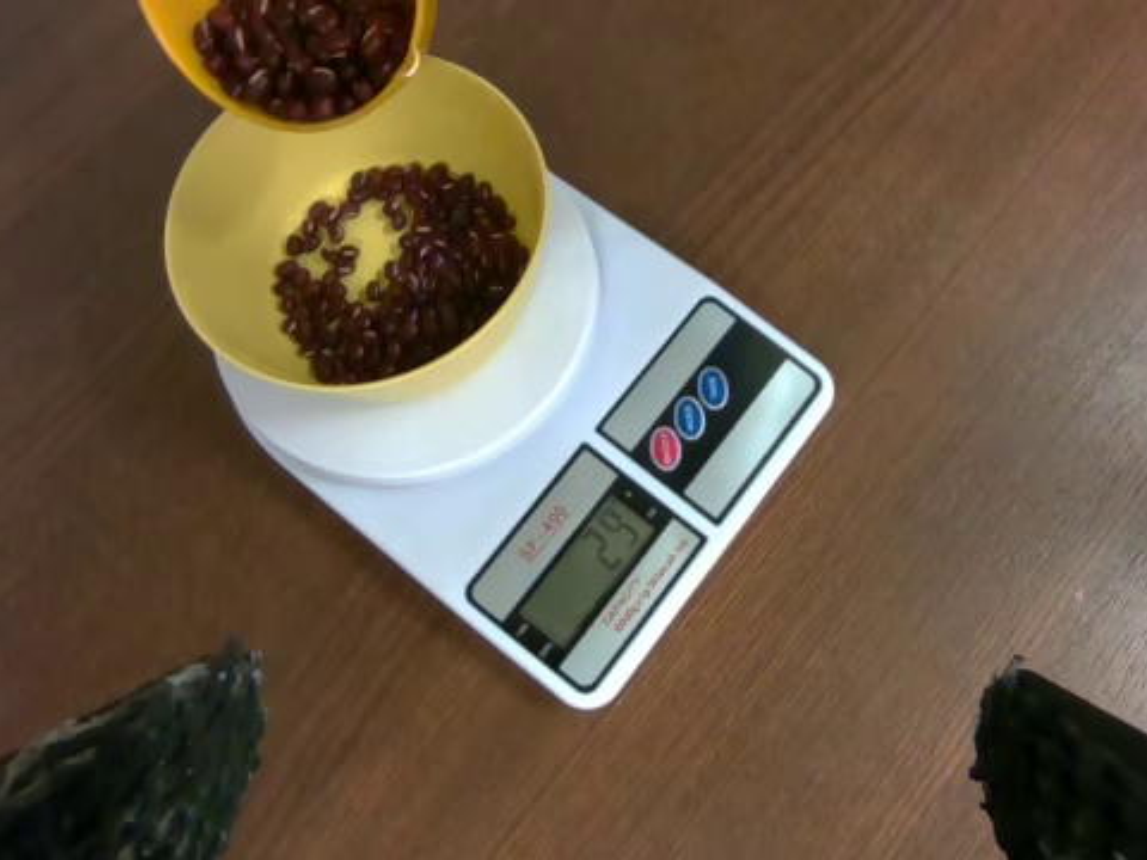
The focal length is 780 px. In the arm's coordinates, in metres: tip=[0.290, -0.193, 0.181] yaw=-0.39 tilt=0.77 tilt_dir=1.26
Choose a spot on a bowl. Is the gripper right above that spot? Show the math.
Bowl: at (256, 175)
Spot straight below the gripper: (667, 688)
Error right in the image ≈ -0.137 m
Error up in the image ≈ 0.165 m
Image right, in the arm's axes = (cos(yaw), sin(yaw)) = (cos(-0.39), sin(-0.39)) = (0.925, -0.380)
Image up, in the arm's axes = (-sin(yaw), cos(yaw)) = (0.380, 0.925)
Move = error right · image right + error up · image up = -0.137 · (0.925, -0.380) + 0.165 · (0.380, 0.925) = (-0.064, 0.205) m
New position = tip + move = (0.290, -0.193) + (-0.064, 0.205) = (0.226, 0.012) m
Distance to move = √((-0.064)² + 0.205²) = 0.215 m
Lined up (within 0.02 m)? 0.215 ≥ 0.02, so no
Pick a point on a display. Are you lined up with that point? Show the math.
Display: at (600, 553)
Spot straight below the gripper: (667, 688)
Error right in the image ≈ -0.022 m
Error up in the image ≈ 0.045 m
Image right, in the arm's axes = (cos(yaw), sin(yaw)) = (cos(-0.39), sin(-0.39)) = (0.925, -0.380)
Image up, in the arm's axes = (-sin(yaw), cos(yaw)) = (0.380, 0.925)
Move = error right · image right + error up · image up = -0.022 · (0.925, -0.380) + 0.045 · (0.380, 0.925) = (-0.003, 0.050) m
New position = tip + move = (0.290, -0.193) + (-0.003, 0.050) = (0.287, -0.143) m
Distance to move = √((-0.003)² + 0.050²) = 0.050 m
Lined up (within 0.02 m)? 0.050 ≥ 0.02, so no
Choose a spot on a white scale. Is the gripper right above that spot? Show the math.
White scale: at (560, 486)
Spot straight below the gripper: (667, 688)
Error right in the image ≈ -0.037 m
Error up in the image ≈ 0.068 m
Image right, in the arm's axes = (cos(yaw), sin(yaw)) = (cos(-0.39), sin(-0.39)) = (0.925, -0.380)
Image up, in the arm's axes = (-sin(yaw), cos(yaw)) = (0.380, 0.925)
Move = error right · image right + error up · image up = -0.037 · (0.925, -0.380) + 0.068 · (0.380, 0.925) = (-0.008, 0.077) m
New position = tip + move = (0.290, -0.193) + (-0.008, 0.077) = (0.282, -0.116) m
Distance to move = √((-0.008)² + 0.077²) = 0.077 m
Lined up (within 0.02 m)? 0.077 ≥ 0.02, so no
